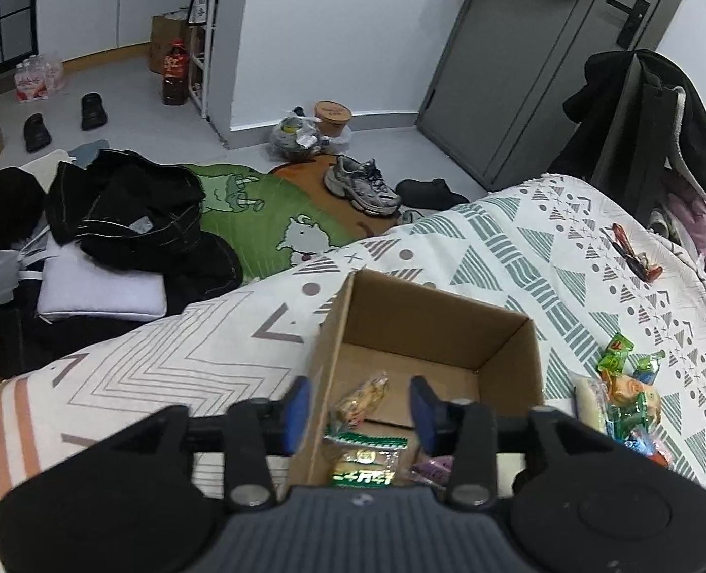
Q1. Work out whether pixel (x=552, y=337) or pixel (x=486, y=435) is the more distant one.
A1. pixel (x=552, y=337)

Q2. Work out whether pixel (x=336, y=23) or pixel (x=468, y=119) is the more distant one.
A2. pixel (x=468, y=119)

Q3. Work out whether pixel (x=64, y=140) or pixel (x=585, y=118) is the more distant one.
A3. pixel (x=64, y=140)

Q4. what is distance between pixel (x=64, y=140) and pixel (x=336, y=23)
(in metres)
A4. approximately 1.124 m

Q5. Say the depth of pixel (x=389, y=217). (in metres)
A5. approximately 1.159 m

